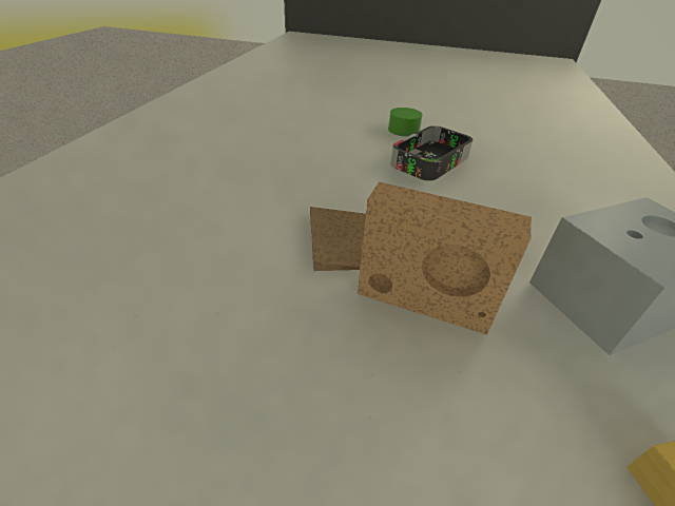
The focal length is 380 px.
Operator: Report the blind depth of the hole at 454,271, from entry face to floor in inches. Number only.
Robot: 0.4
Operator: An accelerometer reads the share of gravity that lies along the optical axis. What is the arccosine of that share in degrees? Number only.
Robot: 50
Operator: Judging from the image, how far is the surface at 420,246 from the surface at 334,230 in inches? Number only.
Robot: 4.8
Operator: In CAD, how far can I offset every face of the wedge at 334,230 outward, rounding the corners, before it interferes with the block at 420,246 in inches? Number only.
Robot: 0.2
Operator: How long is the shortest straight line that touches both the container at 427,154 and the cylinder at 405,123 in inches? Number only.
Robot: 1.1
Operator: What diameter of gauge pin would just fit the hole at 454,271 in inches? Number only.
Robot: 1.7
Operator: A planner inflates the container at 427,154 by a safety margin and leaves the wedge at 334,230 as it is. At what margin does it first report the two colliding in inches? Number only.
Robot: 4.0
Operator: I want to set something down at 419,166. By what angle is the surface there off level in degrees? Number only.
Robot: 90
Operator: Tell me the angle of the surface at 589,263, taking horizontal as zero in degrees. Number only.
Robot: 90
